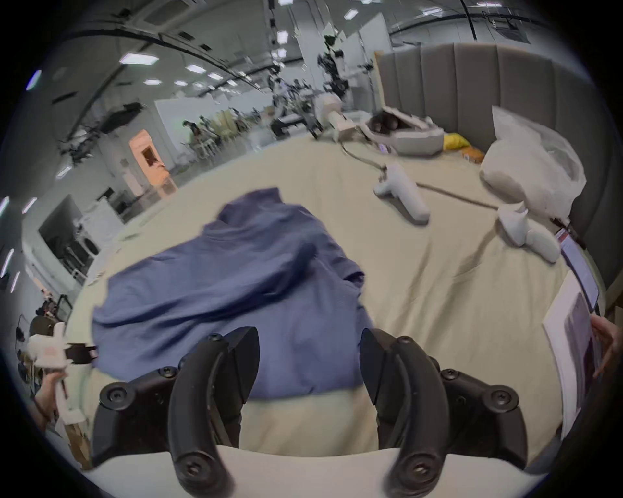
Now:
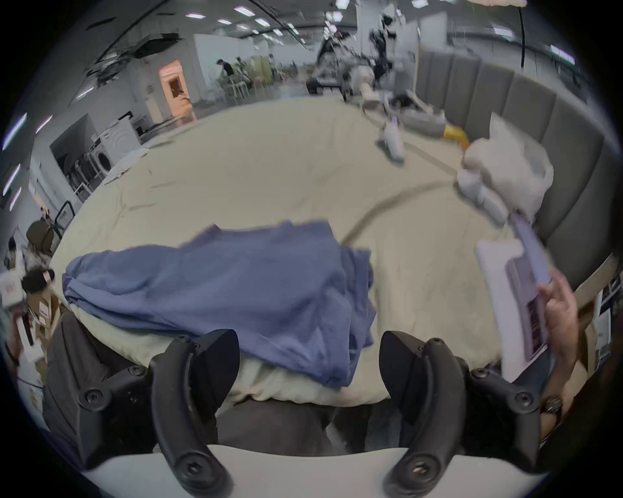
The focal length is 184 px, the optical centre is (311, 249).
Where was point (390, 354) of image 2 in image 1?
on the gripper
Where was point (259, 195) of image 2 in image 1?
hidden
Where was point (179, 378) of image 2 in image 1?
on the gripper
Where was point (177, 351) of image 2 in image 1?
on the gripper
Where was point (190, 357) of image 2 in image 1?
on the gripper
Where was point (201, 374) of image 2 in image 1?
on the gripper
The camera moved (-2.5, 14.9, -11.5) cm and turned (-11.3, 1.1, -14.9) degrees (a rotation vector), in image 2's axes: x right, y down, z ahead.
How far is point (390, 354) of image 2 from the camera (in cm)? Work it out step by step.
In image 1: it moves with the camera, so can't triangulate
Depth: about 8.9 cm
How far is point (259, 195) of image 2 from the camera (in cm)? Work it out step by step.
In image 1: hidden, so can't triangulate
Depth: about 29.3 cm
